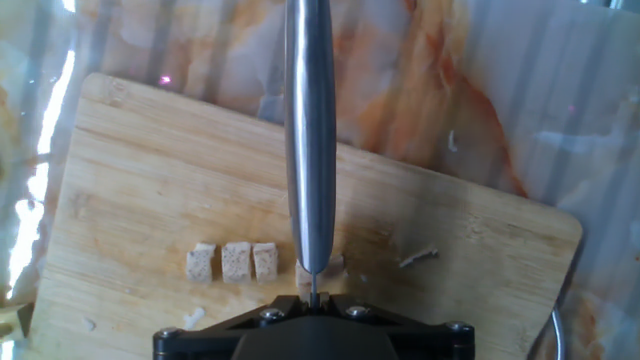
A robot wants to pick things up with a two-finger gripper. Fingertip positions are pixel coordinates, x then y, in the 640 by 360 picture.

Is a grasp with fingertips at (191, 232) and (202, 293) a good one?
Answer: Yes

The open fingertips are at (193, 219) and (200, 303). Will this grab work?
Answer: Yes

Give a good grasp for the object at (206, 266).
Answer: [[192, 310], [213, 210]]

